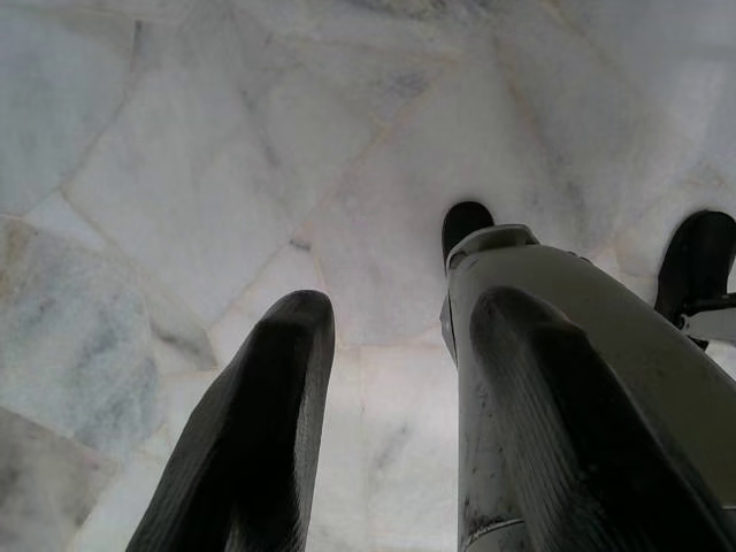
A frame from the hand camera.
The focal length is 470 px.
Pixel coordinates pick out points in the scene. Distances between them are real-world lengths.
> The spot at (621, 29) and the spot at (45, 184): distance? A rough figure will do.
~31 inches
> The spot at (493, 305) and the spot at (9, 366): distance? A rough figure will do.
~36 inches
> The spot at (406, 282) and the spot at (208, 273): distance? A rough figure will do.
~11 inches
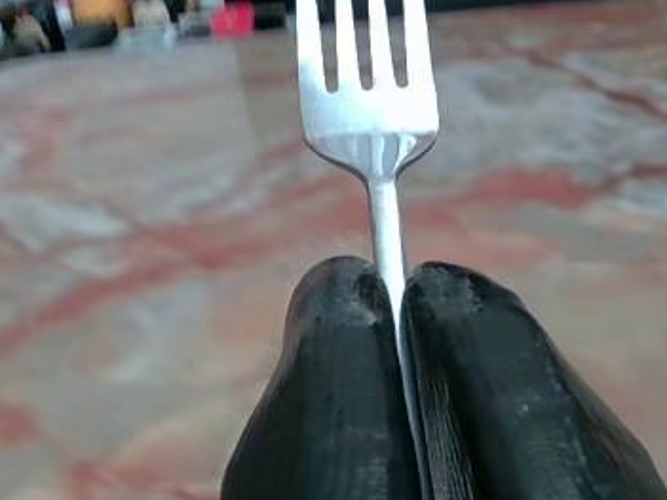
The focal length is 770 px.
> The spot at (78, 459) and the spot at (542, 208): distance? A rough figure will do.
~9 inches
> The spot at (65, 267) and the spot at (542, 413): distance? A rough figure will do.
~14 inches
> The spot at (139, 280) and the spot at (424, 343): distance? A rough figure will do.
~12 inches
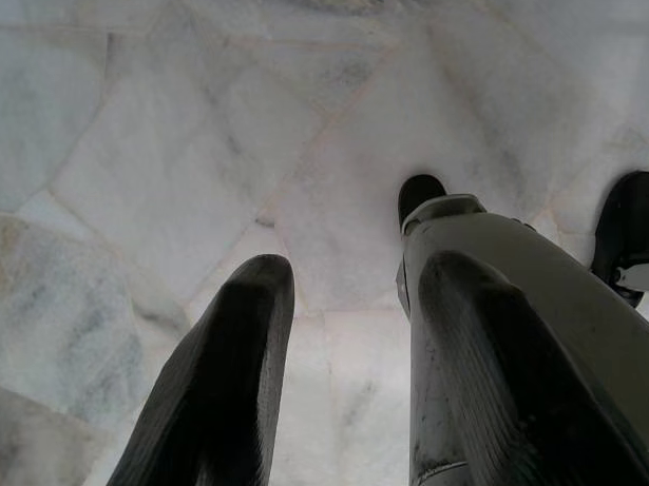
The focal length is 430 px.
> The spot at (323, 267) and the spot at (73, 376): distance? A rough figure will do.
~19 inches
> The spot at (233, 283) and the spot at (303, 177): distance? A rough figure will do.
~22 inches
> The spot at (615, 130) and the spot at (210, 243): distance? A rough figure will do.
~23 inches
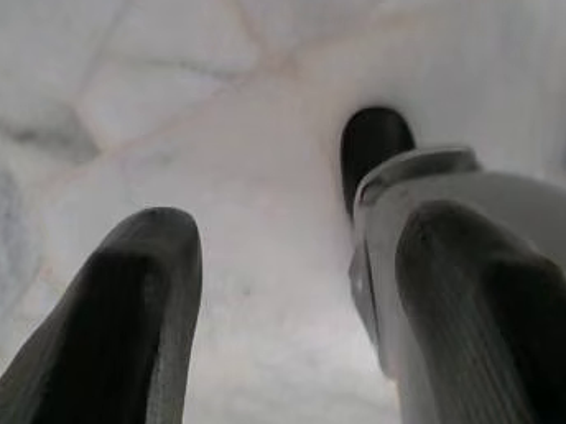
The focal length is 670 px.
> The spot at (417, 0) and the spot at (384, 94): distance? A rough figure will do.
~4 inches
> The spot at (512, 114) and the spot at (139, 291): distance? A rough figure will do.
~24 inches
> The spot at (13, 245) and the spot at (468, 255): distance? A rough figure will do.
~27 inches
